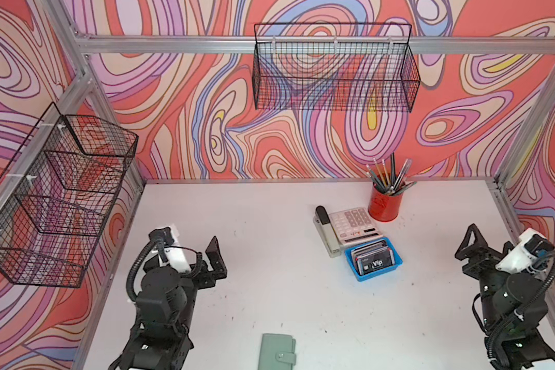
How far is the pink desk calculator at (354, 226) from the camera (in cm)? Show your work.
Edges: (335, 230), (374, 221)
Actual size ≈ 12.3 cm
Size in the image = √((374 - 335)² + (230 - 221)²) = 40 px
Focal length ≈ 380 px
Depth = focal length × actual size / size in the image = 380 × 12.3 / 40 = 116.8 cm
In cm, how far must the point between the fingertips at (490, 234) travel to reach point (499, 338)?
24.0
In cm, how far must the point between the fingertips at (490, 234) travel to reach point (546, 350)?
25.1
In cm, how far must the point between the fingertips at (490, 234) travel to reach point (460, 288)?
26.7
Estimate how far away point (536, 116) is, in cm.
108.8
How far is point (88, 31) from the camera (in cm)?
90.6
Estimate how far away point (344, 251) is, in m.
1.037
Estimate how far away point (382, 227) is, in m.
1.114
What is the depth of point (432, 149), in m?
1.209
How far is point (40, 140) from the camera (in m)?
0.779
